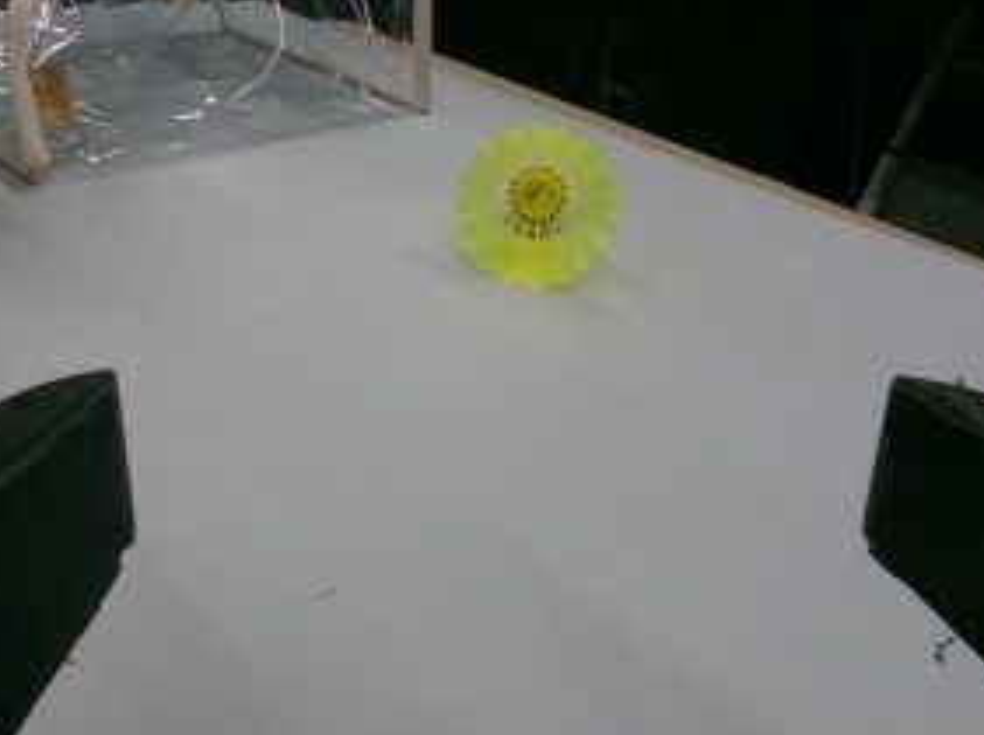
Prompt: Between the bag near [215, 61] and the yellow plastic shuttlecock near [541, 197], how far is it (cm)? No need to be exact. Number only.
Response: 28

Prompt: Width of the yellow plastic shuttlecock please. In cm, please. No need to be exact. Number only.
Response: 6

Prompt: Range to the bag (cm)? No need to be exact. Number only.
Response: 48

